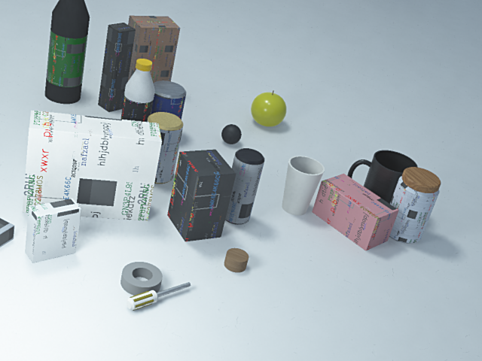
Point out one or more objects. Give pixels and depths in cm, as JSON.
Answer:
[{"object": "cup", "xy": [300, 183], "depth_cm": 145.1}]

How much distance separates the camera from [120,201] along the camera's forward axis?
134.5 centimetres

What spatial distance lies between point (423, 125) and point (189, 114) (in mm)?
611

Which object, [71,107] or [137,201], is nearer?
[137,201]

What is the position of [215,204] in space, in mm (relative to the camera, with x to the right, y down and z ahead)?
(-44, 41, 1332)

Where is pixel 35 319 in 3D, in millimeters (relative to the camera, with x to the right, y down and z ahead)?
(-290, 196, 1116)

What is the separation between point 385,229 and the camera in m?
1.45

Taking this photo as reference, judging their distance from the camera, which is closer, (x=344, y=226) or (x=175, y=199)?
(x=175, y=199)

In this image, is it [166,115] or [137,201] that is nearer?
[137,201]

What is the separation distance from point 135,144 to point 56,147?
0.409ft

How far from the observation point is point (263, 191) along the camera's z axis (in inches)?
60.85

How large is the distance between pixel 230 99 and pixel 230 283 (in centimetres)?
69.4

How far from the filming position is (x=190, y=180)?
130.9 centimetres

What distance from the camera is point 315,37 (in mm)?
2376

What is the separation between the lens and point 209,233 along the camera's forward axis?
4.473ft

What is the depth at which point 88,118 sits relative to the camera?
1.31m

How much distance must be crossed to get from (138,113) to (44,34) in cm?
57.6

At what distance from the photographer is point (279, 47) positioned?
88.00 inches
